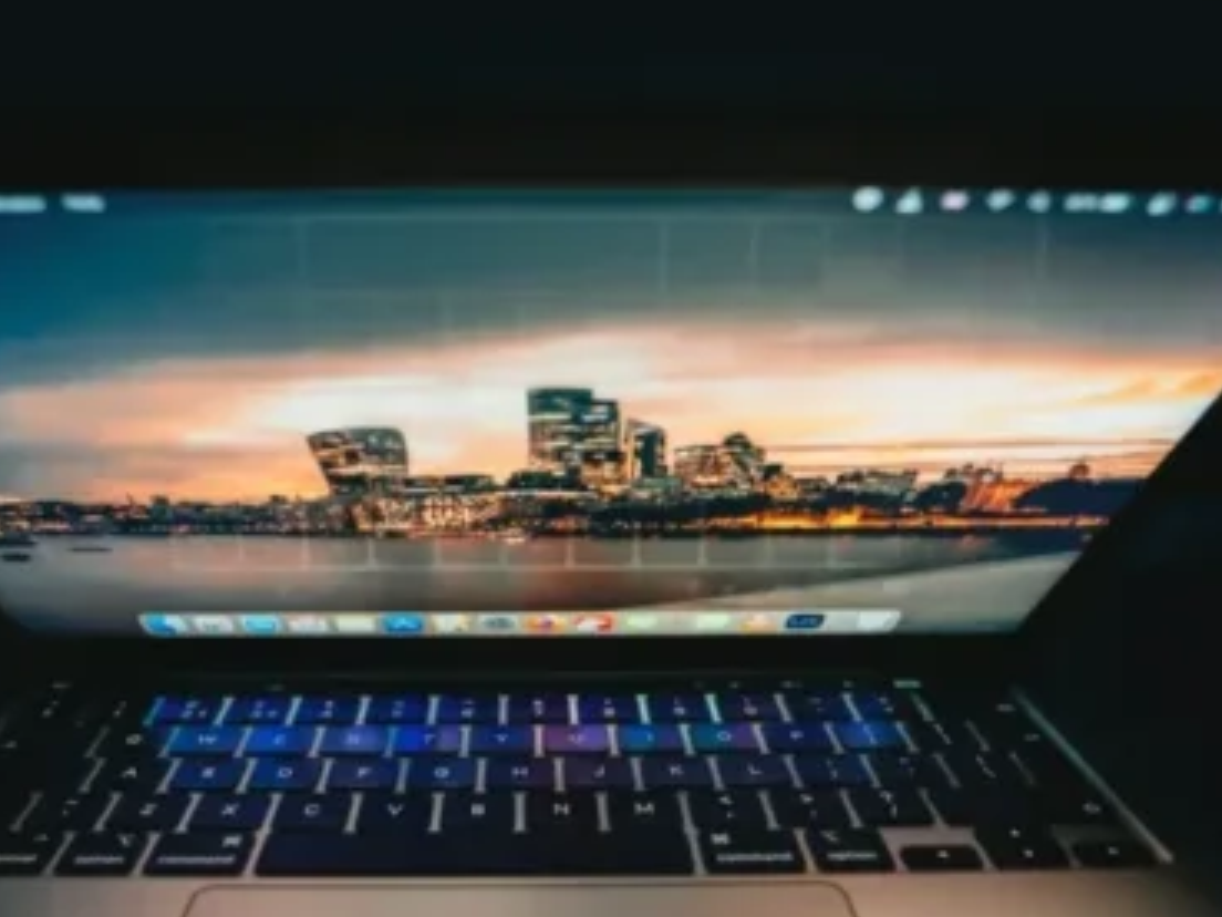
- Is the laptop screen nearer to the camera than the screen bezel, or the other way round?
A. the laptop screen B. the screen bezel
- B.
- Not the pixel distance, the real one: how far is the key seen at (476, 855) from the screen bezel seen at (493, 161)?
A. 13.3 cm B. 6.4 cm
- A.
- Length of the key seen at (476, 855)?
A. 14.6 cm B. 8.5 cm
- B.
